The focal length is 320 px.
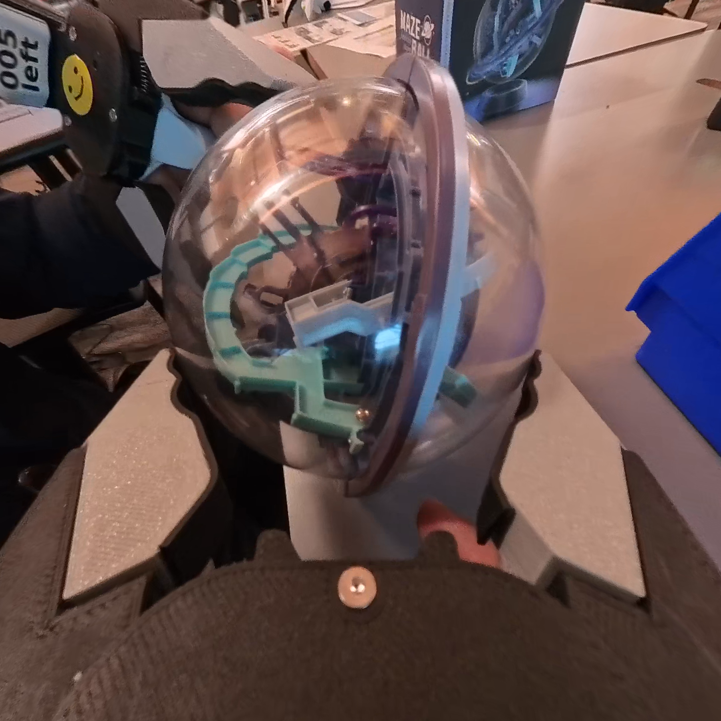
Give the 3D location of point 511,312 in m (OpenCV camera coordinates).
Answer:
(0.043, -0.014, 0.093)

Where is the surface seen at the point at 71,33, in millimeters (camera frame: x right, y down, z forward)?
(-145, -165, 162)

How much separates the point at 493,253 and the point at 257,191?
2.72 inches

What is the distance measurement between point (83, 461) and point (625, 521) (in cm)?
11.7

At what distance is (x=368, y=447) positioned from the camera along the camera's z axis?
0.088 meters

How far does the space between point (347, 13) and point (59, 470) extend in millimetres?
1462

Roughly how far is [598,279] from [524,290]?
0.690ft

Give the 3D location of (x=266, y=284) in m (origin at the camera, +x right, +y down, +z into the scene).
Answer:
(-0.027, -0.022, 0.092)

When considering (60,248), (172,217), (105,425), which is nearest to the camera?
(105,425)

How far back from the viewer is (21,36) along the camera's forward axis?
0.504ft

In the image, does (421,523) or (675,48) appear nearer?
(421,523)

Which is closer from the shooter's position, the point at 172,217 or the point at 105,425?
the point at 105,425

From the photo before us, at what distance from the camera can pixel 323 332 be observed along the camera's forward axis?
0.086m

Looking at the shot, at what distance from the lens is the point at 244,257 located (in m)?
0.093

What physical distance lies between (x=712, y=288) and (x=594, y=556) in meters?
0.161

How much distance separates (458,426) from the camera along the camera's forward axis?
98 mm

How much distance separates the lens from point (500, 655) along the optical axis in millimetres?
43

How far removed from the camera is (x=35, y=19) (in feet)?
0.509

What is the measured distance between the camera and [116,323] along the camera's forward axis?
1.483 metres

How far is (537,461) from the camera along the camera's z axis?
0.076 m

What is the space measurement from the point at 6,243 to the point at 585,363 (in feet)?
1.594

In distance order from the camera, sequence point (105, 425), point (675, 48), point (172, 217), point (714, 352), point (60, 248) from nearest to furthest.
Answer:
point (105, 425) → point (172, 217) → point (714, 352) → point (60, 248) → point (675, 48)
